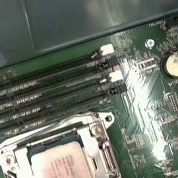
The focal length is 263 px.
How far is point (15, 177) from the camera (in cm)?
19.4
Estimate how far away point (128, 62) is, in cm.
21.0
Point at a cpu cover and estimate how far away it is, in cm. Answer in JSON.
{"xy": [107, 159], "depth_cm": 19.9}
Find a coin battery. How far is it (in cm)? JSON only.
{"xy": [176, 64], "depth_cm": 20.6}
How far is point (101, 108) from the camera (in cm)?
20.6
